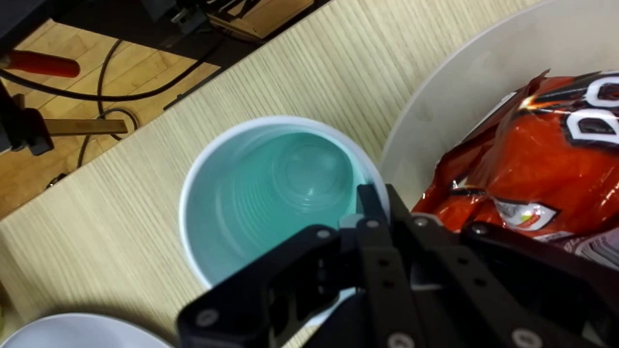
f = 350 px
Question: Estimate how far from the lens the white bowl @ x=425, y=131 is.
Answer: about 24.9 centimeters

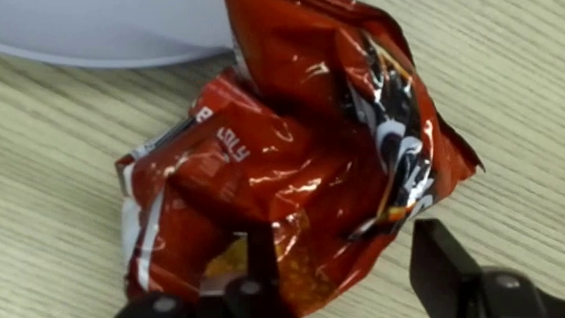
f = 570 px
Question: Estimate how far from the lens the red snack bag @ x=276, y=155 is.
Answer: about 15.6 centimeters

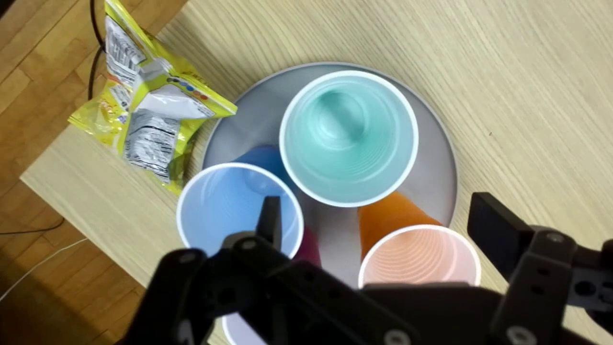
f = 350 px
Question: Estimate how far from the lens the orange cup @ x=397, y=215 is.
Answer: about 28.6 centimeters

